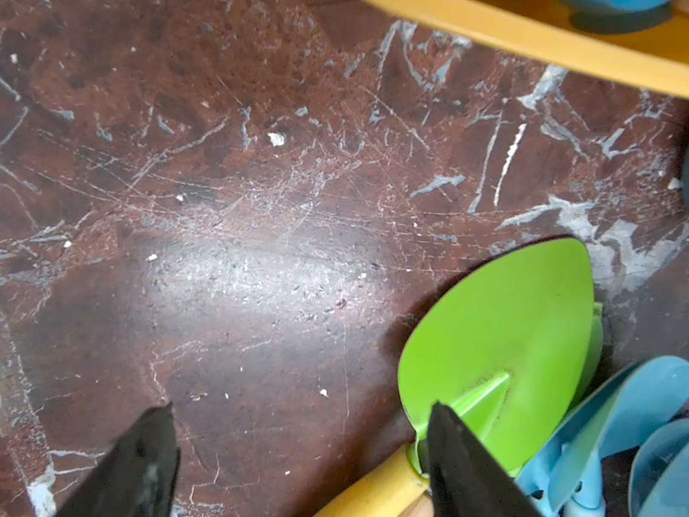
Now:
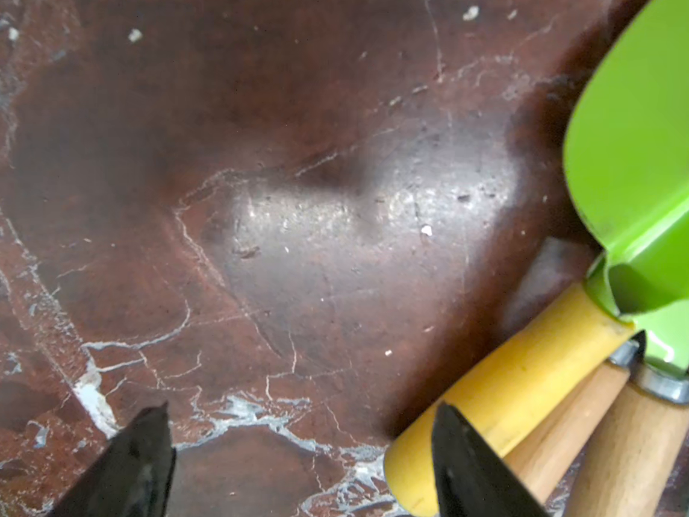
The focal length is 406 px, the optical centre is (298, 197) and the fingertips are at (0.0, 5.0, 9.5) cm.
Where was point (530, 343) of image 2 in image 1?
[372, 484]
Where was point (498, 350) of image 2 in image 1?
[359, 481]
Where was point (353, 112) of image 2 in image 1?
[285, 319]
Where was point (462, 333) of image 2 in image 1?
[340, 462]
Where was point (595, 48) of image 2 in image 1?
[429, 303]
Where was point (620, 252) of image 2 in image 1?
[424, 433]
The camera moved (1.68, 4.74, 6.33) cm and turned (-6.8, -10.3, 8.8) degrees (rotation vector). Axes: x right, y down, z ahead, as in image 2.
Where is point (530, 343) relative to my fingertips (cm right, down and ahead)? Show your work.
Same point in image 1: (372, 484)
Lens distortion: small, but non-square pixels can throw off triangulation
Depth by eye ≈ 12.5 cm
Right of the camera ≈ 7.2 cm
Down from the camera ≈ 4.2 cm
From the fingertips = (right, down, depth) − fingertips = (7.2, 4.2, 12.5) − (0.0, 5.0, 9.5) = (7.2, -0.8, 3.0) cm
Would closing now pinch that exact spot? no
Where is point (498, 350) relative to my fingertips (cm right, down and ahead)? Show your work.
Same point in image 1: (359, 481)
Lens distortion: small, but non-square pixels can throw off triangulation
Depth by eye ≈ 13.2 cm
Right of the camera ≈ 6.5 cm
Down from the camera ≈ 4.7 cm
From the fingertips = (right, down, depth) − fingertips = (6.5, 4.7, 13.2) − (0.0, 5.0, 9.5) = (6.5, -0.3, 3.7) cm
Would closing now pinch that exact spot? no
